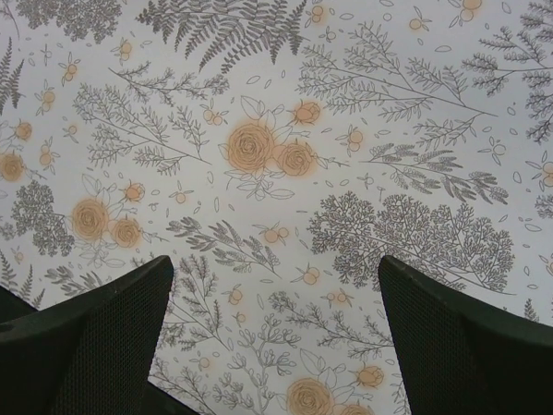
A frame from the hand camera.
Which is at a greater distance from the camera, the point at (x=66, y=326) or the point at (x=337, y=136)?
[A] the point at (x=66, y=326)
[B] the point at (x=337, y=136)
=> B
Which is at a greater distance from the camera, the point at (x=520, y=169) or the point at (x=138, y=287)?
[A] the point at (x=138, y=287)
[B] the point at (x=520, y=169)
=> B
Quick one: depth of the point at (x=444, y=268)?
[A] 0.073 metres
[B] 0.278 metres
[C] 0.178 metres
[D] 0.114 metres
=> B
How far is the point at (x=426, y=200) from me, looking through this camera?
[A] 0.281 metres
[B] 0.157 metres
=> A
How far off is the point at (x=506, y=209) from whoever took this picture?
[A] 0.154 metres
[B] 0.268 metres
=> B
